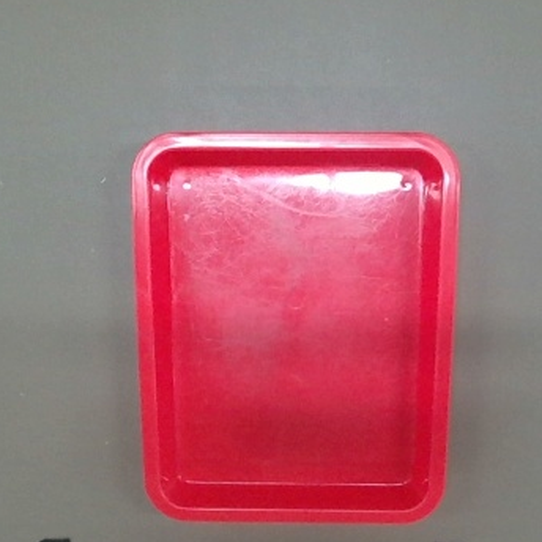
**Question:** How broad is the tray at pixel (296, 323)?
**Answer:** 26.4 centimeters

